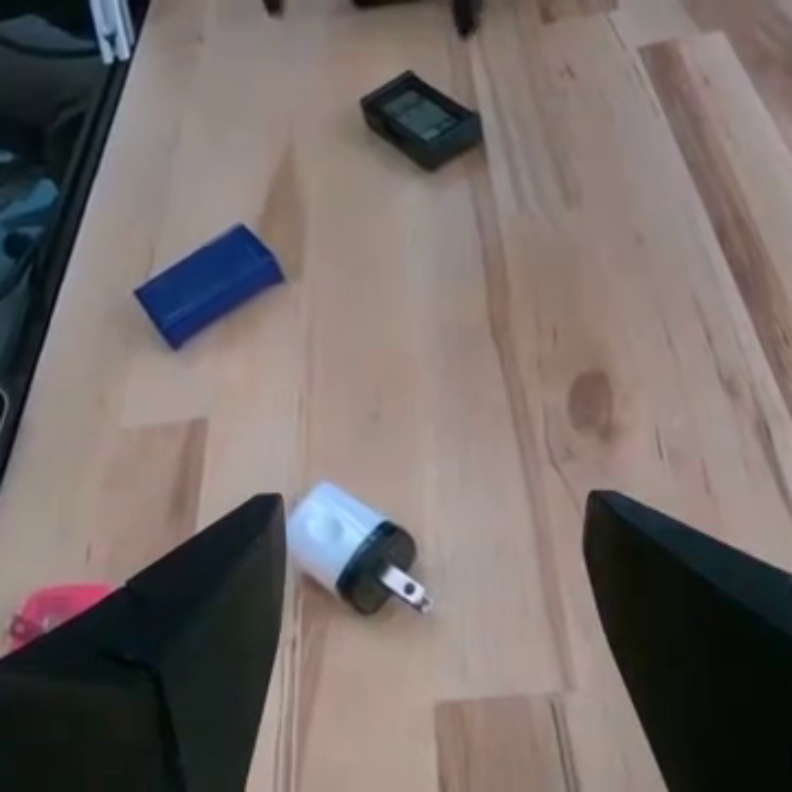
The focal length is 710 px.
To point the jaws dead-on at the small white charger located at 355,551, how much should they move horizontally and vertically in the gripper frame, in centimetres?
The alignment correction needed for the small white charger located at 355,551 in the tool frame is 1.9 centimetres left and 6.8 centimetres down.

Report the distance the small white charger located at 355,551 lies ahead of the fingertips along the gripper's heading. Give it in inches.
The small white charger located at 355,551 is 3.7 inches ahead.

